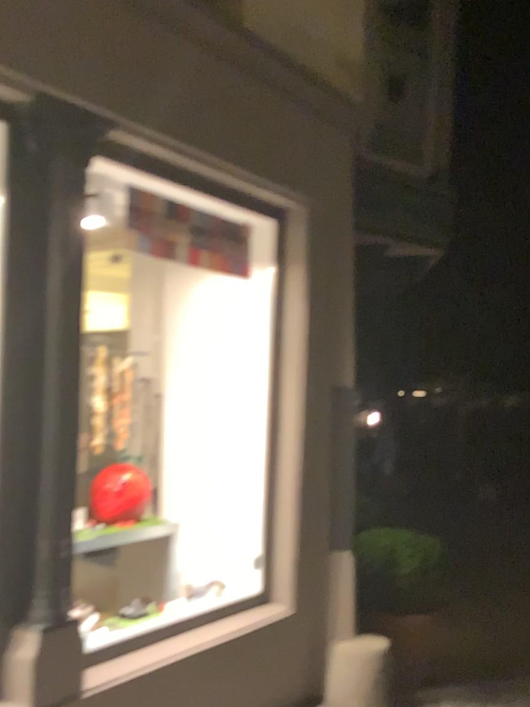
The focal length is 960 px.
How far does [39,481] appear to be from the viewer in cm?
369

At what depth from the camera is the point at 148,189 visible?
445 cm

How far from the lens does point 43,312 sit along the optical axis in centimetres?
374

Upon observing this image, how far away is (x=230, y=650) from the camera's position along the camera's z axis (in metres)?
4.87

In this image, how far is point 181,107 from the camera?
14.6ft

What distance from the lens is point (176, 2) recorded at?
4.58 m

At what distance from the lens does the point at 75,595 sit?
4.86 m

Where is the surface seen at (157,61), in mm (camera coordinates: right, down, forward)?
(-465, -1270, 4298)

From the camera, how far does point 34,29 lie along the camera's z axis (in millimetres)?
3612

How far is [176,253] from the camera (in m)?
4.86
